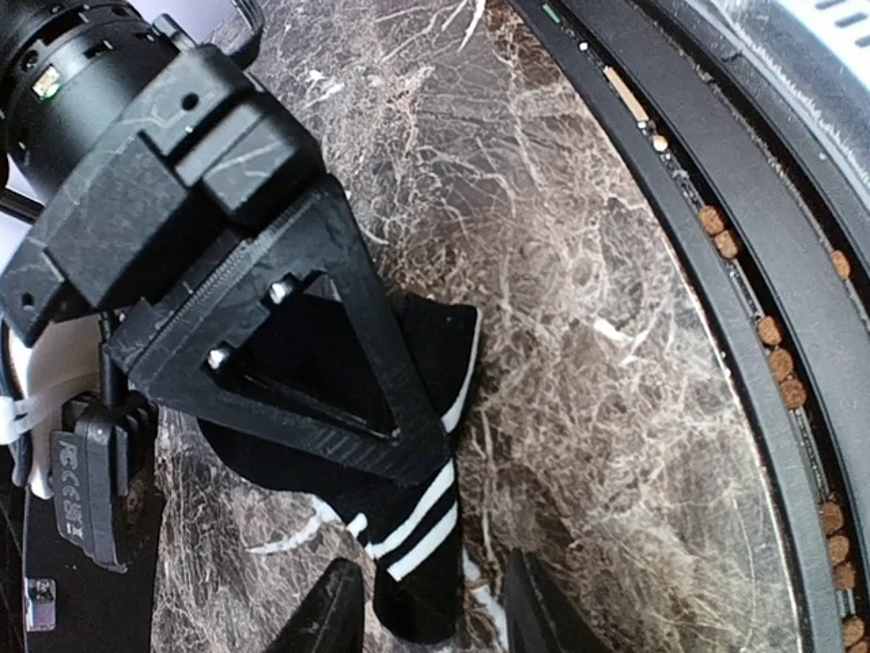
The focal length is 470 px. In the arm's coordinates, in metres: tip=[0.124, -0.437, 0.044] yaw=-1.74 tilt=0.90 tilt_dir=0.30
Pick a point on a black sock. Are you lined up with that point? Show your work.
Black sock: at (413, 592)
Going straight down, the gripper lands at: (495, 551)
Offset right in the image: about -0.021 m
Offset up in the image: about -0.012 m
Image right, in the arm's axes = (cos(yaw), sin(yaw)) = (cos(-1.74), sin(-1.74)) = (-0.168, -0.986)
Image up, in the arm's axes = (-sin(yaw), cos(yaw)) = (0.986, -0.168)
Move = offset right * image right + offset up * image up = -0.021 * (-0.168, -0.986) + (-0.012) * (0.986, -0.168) = (-0.008, 0.023) m
Target = tip + move = (0.124, -0.437) + (-0.008, 0.023) = (0.116, -0.414) m
Distance to move = sqrt((-0.008)^2 + 0.023^2) = 0.024 m
Lined up (within 0.02 m)? 0.024 >= 0.02, so no
